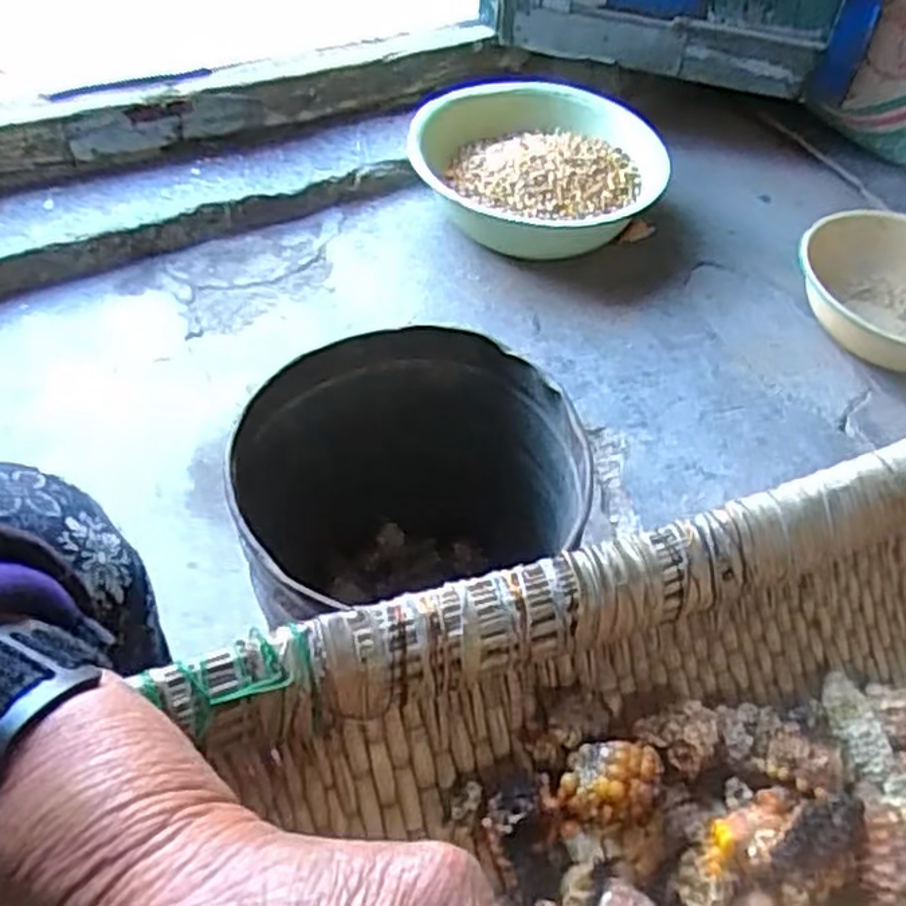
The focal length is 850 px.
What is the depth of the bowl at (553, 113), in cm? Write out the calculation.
Opposite edges: (409, 162), (670, 162)
Real span ~ 36.3 cm
Span in pixels = 670 - 409 = 261 px
Depth = focal length * real span / span in pixels = 850 * 36.3 / 261 = 118.2 cm
